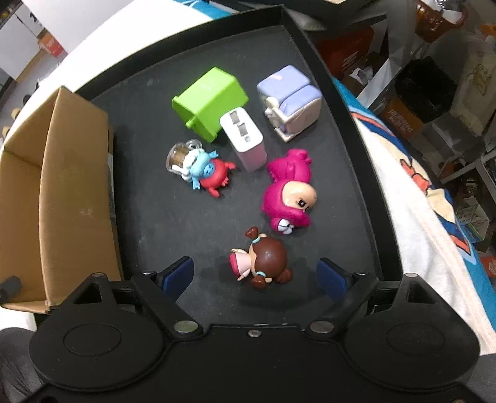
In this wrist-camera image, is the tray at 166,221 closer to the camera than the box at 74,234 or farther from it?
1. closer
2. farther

2.

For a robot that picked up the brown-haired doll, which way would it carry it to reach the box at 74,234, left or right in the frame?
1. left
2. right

1.

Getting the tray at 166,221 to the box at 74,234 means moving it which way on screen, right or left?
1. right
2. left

2.

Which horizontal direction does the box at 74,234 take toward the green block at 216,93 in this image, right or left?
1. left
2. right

2.

